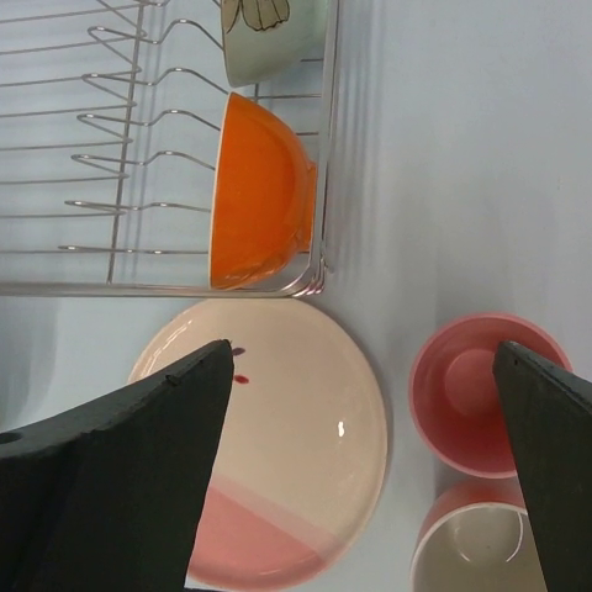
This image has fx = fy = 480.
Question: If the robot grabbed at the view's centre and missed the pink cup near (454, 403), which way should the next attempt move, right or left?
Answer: Right.

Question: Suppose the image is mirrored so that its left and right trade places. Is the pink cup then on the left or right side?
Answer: Left.

